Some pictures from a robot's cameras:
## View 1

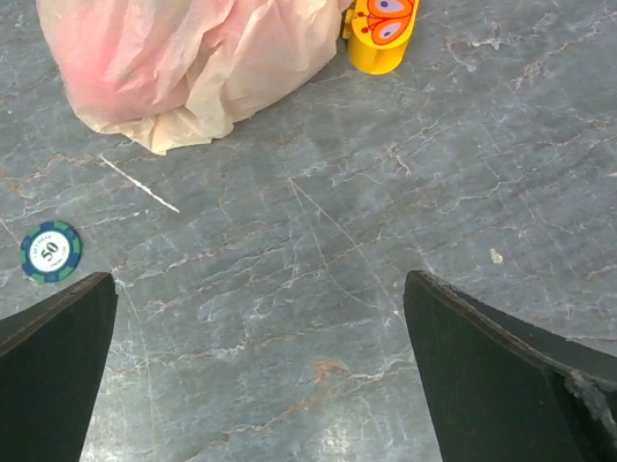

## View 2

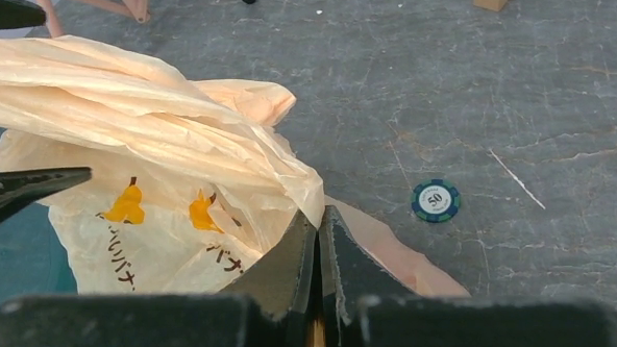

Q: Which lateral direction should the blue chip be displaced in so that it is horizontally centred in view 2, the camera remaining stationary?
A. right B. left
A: B
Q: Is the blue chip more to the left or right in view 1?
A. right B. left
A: B
